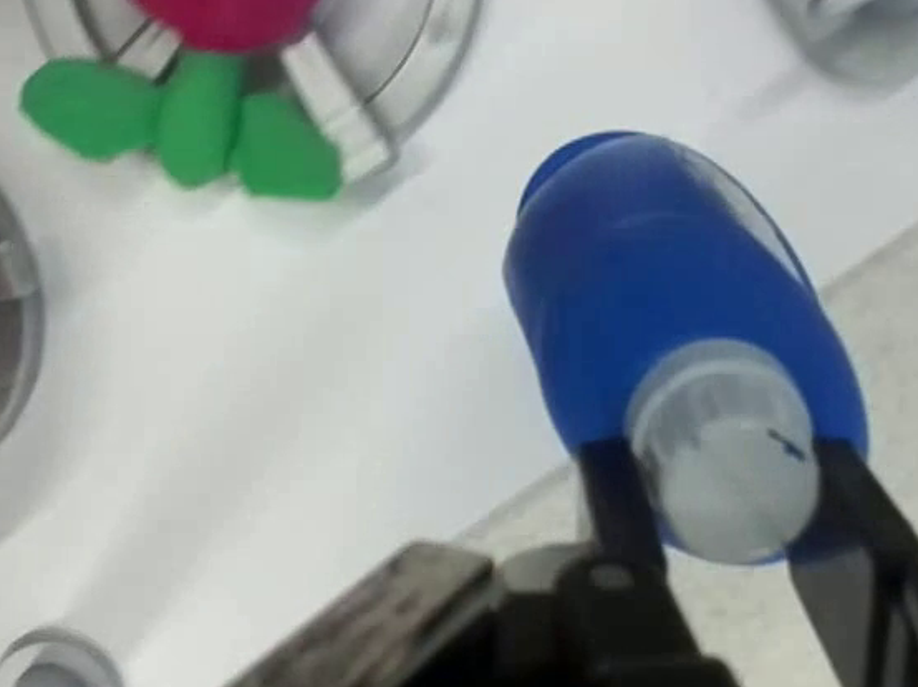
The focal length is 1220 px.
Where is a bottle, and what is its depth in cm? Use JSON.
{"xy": [688, 356], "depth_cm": 16.8}
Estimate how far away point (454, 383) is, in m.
0.380
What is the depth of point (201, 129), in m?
0.331
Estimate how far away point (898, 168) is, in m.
0.356
